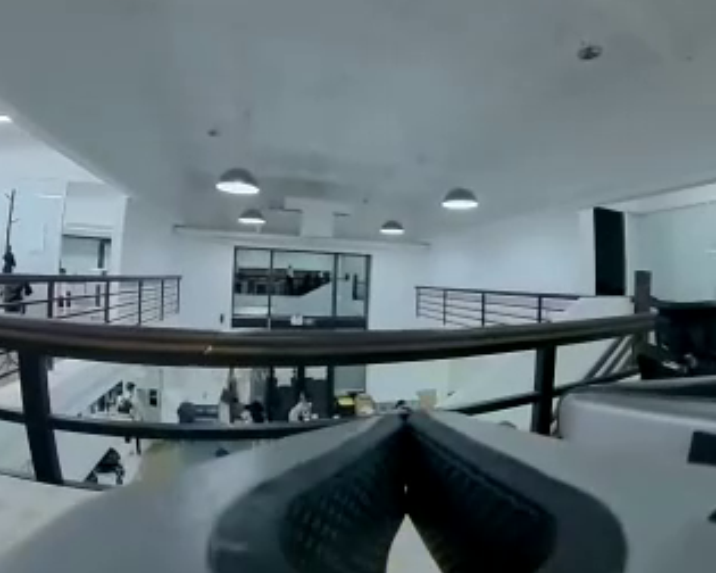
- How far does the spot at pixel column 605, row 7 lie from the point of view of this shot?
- 1.932m
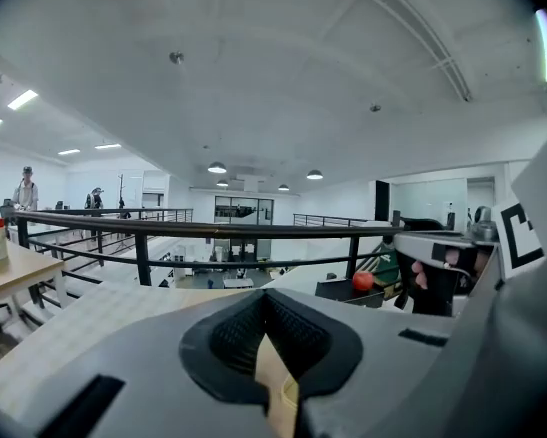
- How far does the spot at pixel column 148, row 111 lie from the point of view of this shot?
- 1.917m
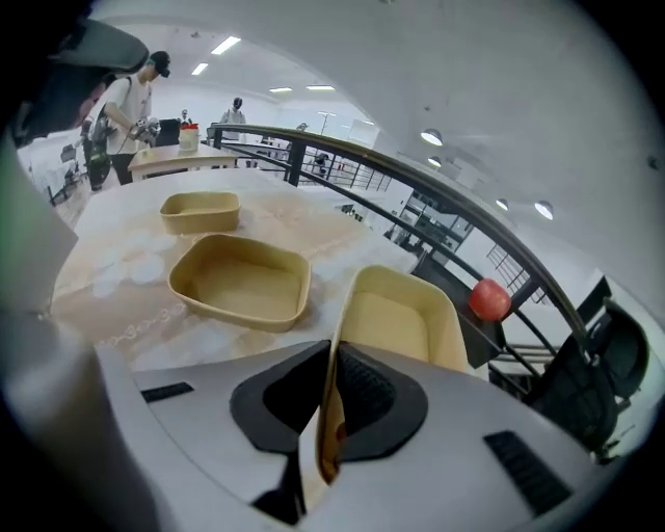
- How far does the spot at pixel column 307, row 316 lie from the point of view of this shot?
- 0.210m
